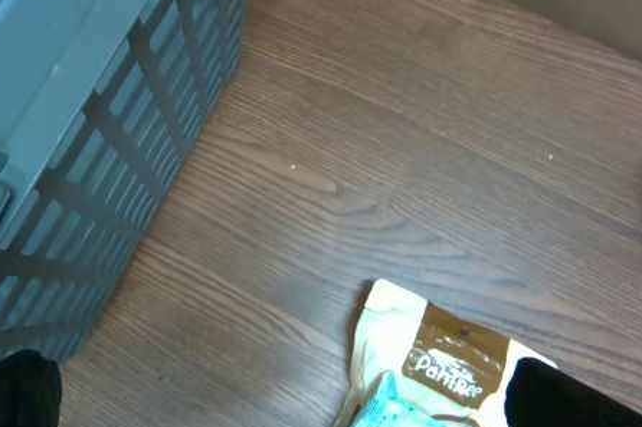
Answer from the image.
What's the left-right separation from the fingertips to the blue-grey slatted basket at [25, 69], in centimeters?
Left by 22.9 centimeters
What's the left-right separation from the fingertips to the snack bag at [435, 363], in centimeters?
Right by 11.9 centimeters
Robot, how far forward along the gripper's axis is the blue-grey slatted basket from your fingertips, in centimeters?
Approximately 36.3 centimeters
Is the gripper going to be short of the snack bag even after moving 40 centimeters in the direction it points? Write 1 for yes and 0 for no.
0
